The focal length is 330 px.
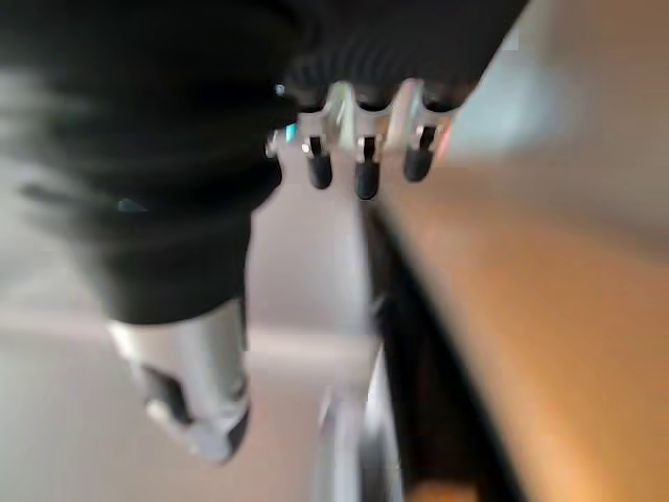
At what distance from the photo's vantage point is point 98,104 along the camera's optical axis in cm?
5.5

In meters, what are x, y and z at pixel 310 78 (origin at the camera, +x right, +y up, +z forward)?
(-0.002, 0.052, 0.091)

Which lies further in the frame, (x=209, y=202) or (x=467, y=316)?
(x=467, y=316)

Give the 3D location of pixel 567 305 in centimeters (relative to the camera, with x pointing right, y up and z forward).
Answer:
(18.0, -2.8, 24.1)

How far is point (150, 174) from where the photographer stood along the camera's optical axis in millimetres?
64

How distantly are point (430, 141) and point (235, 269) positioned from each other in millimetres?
121

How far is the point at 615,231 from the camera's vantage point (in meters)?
0.26

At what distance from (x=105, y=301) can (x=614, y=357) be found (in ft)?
0.69

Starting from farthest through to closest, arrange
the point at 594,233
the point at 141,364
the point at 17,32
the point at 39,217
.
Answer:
the point at 594,233, the point at 141,364, the point at 39,217, the point at 17,32

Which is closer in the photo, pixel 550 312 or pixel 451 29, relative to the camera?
pixel 451 29

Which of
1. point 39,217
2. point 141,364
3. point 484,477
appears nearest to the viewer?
point 39,217

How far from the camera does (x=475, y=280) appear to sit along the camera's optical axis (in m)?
0.26

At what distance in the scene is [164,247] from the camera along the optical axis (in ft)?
0.24

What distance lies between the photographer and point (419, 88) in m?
0.13

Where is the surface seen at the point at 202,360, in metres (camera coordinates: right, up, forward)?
(-0.035, -0.028, 0.098)

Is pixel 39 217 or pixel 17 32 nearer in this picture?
pixel 17 32

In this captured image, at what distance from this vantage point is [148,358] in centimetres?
9.3

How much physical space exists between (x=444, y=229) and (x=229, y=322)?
32.2cm

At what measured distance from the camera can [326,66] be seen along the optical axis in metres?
0.09

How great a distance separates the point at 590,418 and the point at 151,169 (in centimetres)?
20.1

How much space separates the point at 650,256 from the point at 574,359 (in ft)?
0.61

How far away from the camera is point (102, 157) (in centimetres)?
6.0

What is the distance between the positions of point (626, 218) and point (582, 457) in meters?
0.20
